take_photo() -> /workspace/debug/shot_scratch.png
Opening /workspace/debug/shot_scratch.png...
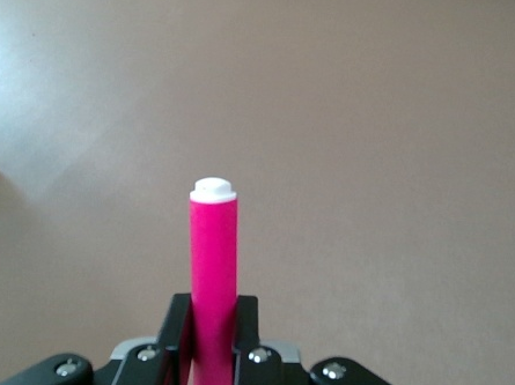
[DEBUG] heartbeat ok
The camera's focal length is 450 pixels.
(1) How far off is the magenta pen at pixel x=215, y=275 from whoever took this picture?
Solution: Approx. 0.142 meters.
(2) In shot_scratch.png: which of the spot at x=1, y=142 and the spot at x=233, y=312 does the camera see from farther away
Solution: The spot at x=1, y=142.
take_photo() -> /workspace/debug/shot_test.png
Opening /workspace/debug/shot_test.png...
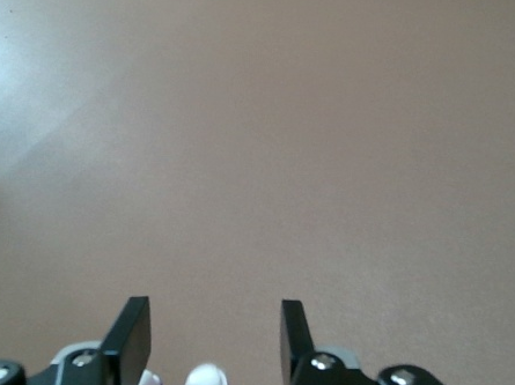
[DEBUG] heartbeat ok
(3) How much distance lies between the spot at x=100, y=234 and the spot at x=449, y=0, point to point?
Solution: Approx. 0.373 meters.
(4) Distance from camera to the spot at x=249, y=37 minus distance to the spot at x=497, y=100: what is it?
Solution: Approx. 0.125 meters.
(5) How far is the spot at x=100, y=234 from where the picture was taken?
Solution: Approx. 0.358 meters.
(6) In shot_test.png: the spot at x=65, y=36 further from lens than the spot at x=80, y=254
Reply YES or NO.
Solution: YES.
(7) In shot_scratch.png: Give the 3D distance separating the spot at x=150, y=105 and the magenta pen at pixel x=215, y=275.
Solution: Approx. 0.398 meters.
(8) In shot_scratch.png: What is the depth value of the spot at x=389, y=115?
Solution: Approx. 0.396 meters.
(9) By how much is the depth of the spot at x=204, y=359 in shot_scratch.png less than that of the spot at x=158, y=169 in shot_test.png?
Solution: 0.234 meters.
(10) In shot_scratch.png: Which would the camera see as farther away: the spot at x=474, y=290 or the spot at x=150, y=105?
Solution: The spot at x=150, y=105.
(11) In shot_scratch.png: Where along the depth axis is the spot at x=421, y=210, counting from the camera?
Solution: Approx. 0.338 meters.
